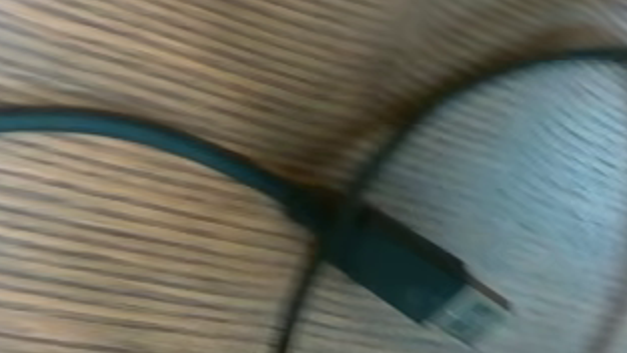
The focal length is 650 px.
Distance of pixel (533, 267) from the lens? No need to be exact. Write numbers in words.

Six inches

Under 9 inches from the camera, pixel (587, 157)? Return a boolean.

True

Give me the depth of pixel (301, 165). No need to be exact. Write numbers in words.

Five inches

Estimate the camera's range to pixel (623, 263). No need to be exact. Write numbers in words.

Six inches

